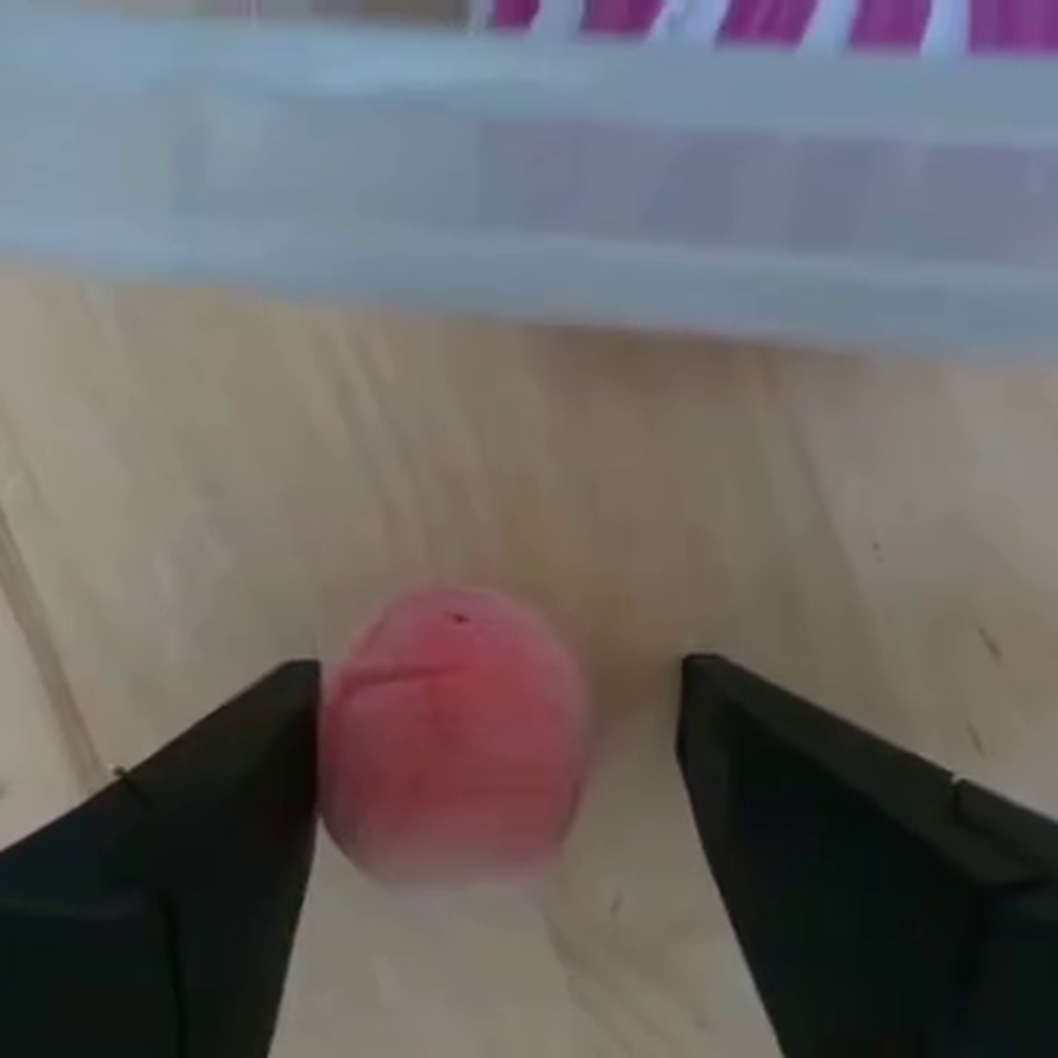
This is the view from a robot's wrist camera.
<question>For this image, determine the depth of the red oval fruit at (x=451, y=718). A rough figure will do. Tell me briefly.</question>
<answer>Estimated at 9 centimeters.</answer>
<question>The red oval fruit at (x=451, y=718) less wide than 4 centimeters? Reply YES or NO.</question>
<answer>YES</answer>
